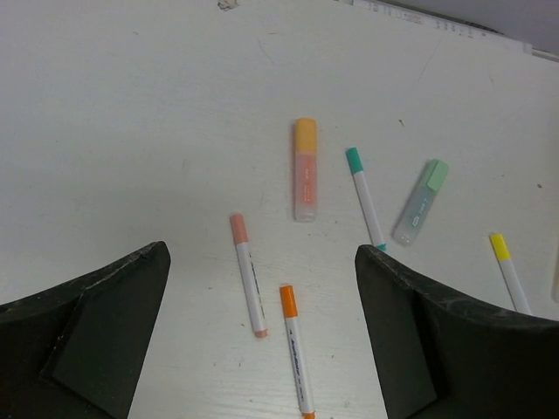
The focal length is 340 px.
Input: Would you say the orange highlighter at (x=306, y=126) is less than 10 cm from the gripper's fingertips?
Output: no
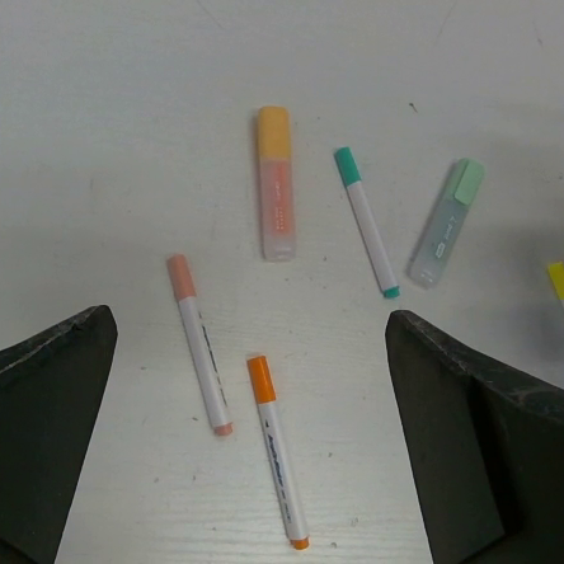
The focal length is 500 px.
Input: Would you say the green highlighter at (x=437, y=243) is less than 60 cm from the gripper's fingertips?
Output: yes
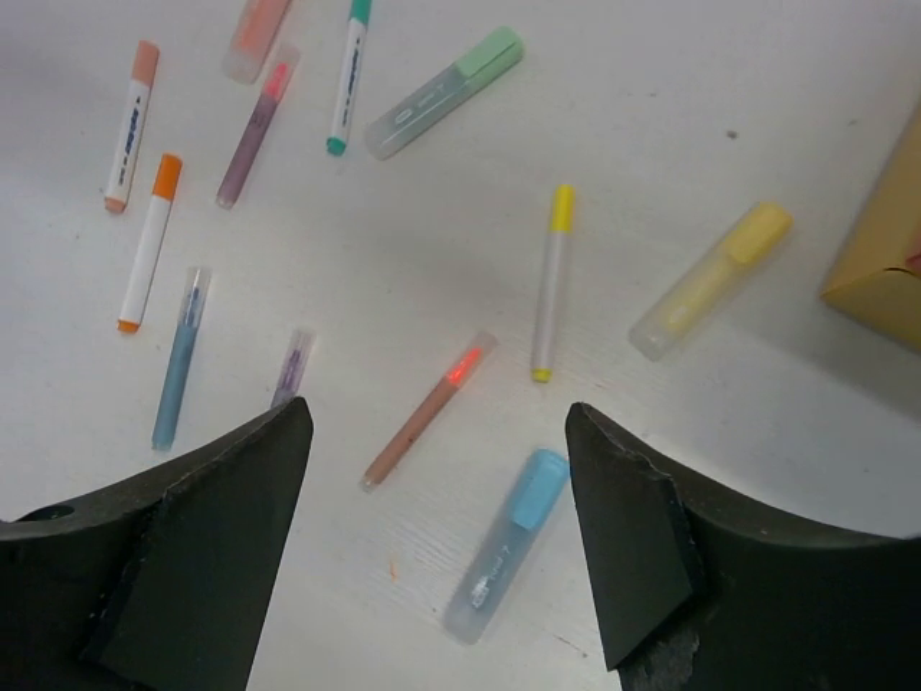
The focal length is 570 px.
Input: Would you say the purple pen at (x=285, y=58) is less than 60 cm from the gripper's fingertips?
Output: yes
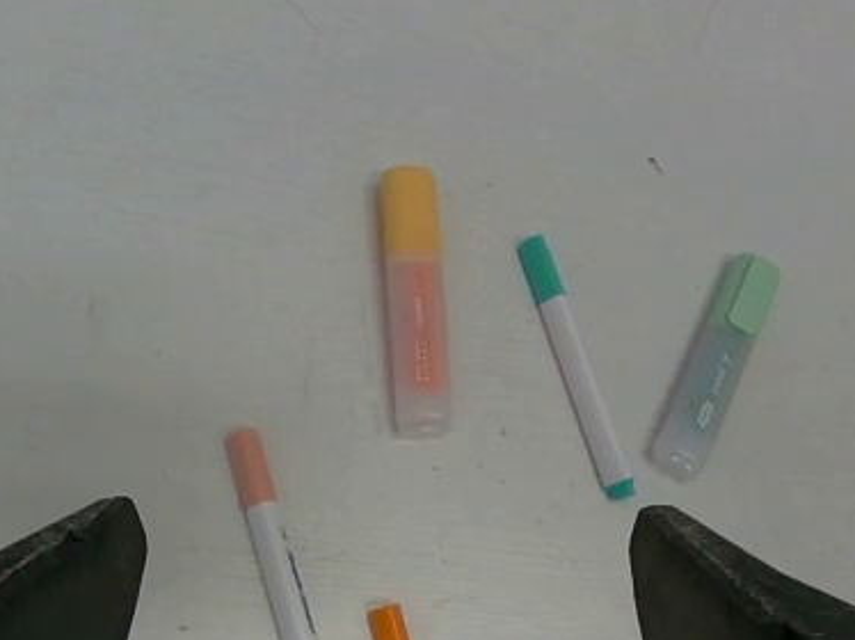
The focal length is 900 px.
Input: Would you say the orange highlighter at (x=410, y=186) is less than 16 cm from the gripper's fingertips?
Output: no
